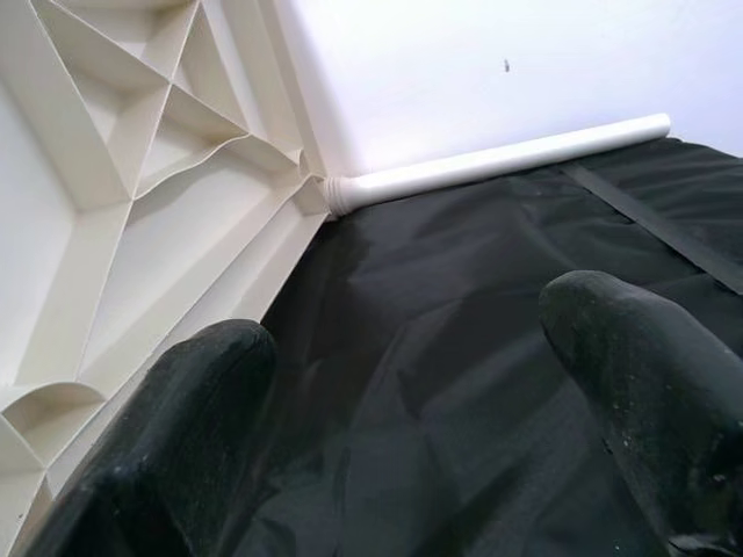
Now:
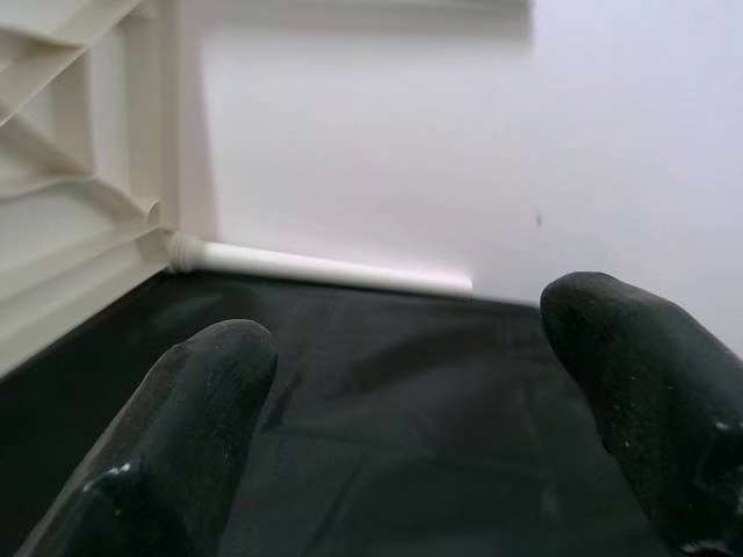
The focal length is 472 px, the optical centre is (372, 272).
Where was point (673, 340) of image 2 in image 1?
on the gripper
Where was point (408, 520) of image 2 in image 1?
[439, 391]
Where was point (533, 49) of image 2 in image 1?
out of view
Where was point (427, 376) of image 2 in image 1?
[435, 258]
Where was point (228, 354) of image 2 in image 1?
on the gripper
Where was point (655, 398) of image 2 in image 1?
on the gripper
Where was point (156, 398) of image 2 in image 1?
on the gripper
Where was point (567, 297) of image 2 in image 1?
on the gripper
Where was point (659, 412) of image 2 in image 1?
on the gripper
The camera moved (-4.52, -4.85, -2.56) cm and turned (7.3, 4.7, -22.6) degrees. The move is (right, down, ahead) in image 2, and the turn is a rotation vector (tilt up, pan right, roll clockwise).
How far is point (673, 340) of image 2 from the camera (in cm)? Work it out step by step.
Same point in image 1: it moves with the camera, so can't triangulate
Depth by eye: about 6.9 cm
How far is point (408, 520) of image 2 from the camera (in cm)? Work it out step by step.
Same point in image 1: (439, 391)
Lens distortion: small
Corrected for the turn = (439, 391) rotated by (-7.3, -4.7, 22.6) degrees = (338, 465)
Shift in x = 338 - 408 = -70 px
Pixels from centre = 338 - 372 = -34 px
Depth = (focal length * move right - pixels from centre * move ahead) / shift = (472 * (-4.52) - (-34) * (-2.56)) / (-70) = (-2133.44 - 87.04) / (-70) = -2220.48 / (-70) = 31.7 cm
